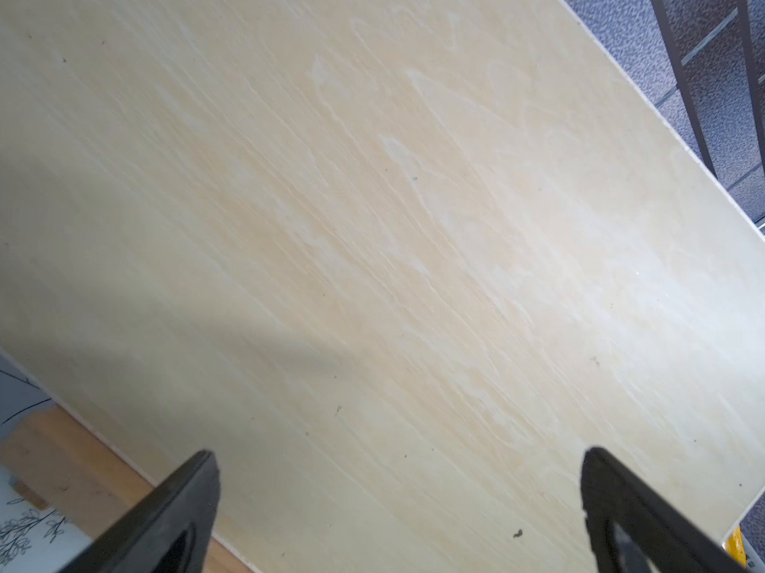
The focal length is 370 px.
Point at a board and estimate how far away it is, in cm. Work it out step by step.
Location: (319, 211)
Edge pixels: (151, 480), (563, 2)
Size in the image = sqrt((563 - 151)^2 + (480 - 2)^2) = 631 px
Real size: about 28.4 cm
Depth = focal length * real size / size in the image = 370 * 28.4 / 631 = 16.7 cm
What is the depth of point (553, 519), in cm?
19.6
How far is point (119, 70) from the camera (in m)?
0.149
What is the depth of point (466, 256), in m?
0.177
